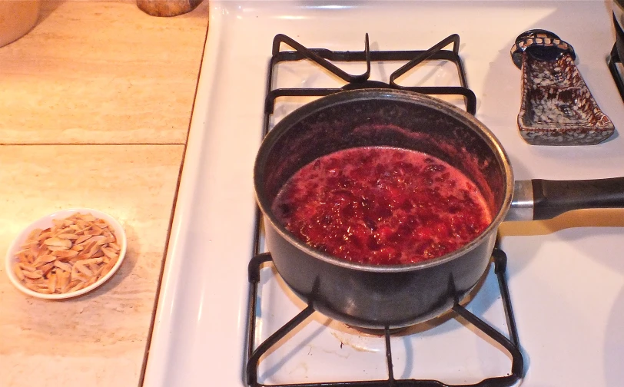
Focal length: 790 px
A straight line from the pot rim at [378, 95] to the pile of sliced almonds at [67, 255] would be twenty-seven centimetres long.
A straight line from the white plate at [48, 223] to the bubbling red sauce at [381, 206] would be twenty-seven centimetres long.
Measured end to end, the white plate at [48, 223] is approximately ten centimetres.
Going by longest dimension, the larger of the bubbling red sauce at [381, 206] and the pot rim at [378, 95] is the pot rim.
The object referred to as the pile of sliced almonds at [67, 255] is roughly eight centimetres long.
